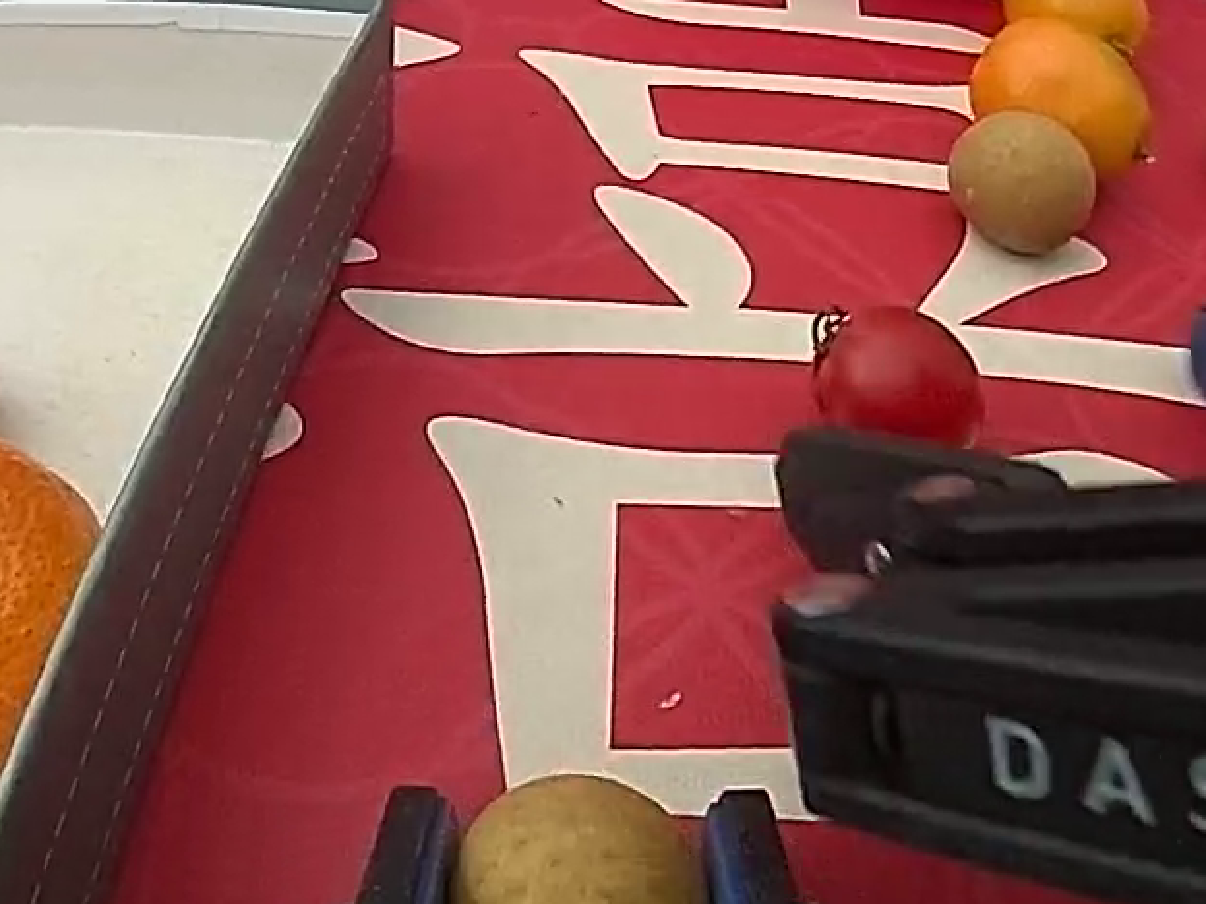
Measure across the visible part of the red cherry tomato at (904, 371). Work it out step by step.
Physical size ≈ 2.3 cm
Edges: (815, 357), (980, 384)
Apparent size = √((980 − 815)² + (384 − 357)²) = 167 px
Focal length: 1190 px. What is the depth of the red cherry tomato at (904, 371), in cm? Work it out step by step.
Depth = focal length × physical size ÷ apparent size = 1190 × 2.3 ÷ 167 = 16.4 cm
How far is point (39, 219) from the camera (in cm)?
19.2
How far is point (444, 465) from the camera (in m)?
0.164
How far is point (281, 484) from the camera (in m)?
0.160
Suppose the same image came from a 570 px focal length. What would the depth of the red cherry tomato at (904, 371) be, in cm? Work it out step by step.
Depth = focal length × physical size ÷ apparent size = 570 × 2.3 ÷ 167 = 7.9 cm
